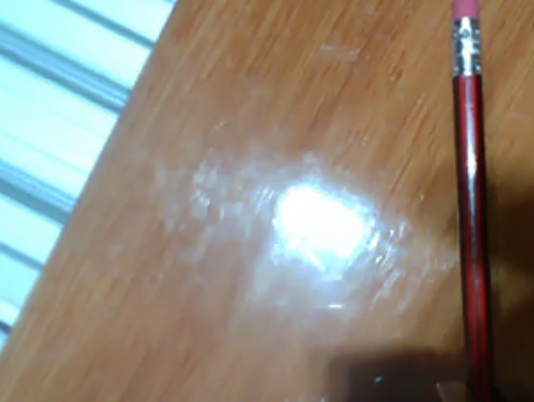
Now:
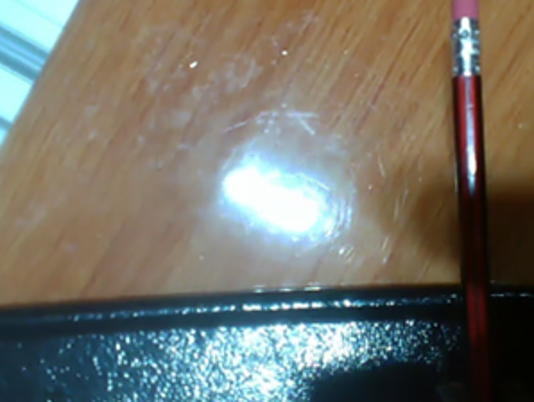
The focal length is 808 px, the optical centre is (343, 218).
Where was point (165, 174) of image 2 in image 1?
[183, 306]
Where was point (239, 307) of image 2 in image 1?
out of view
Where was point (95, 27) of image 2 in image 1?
[116, 174]
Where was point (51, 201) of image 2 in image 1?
[80, 334]
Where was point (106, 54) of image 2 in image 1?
[127, 198]
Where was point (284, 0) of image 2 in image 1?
[286, 143]
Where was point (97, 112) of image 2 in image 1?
[120, 251]
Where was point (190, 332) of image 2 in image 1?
out of view
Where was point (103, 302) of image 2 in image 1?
out of view
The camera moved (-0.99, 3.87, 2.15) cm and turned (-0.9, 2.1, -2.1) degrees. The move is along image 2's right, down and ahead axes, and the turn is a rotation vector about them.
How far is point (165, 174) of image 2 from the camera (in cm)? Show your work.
Match in image 1: (183, 306)
Lens distortion: small
Corrected for the turn = (183, 306) rotated by (0.9, -2.1, 2.1) degrees = (149, 287)
Parallax in y = 287 - 174 = 113 px
Pixels from centre = 287 - 218 = 69 px
Depth = (focal length * move down - pixels from centre * move ahead) / parallax = (808 * 3.87 - 69 * 2.15) / 113 = (3126.96 - 148.35) / 113 = 2978.61 / 113 = 26.4 cm
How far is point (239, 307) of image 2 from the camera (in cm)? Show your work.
Match in image 1: out of view, so can't triangulate
Estimated depth ≈ 25.6 cm
